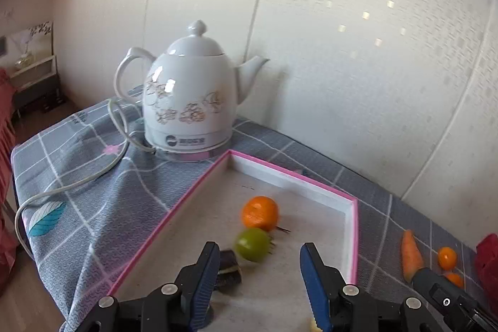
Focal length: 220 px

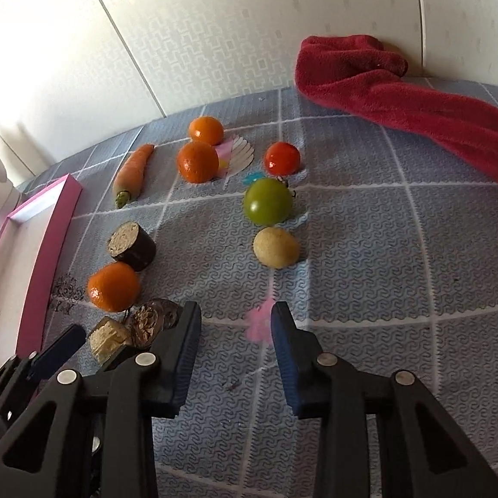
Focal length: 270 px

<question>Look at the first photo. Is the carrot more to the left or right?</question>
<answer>right</answer>
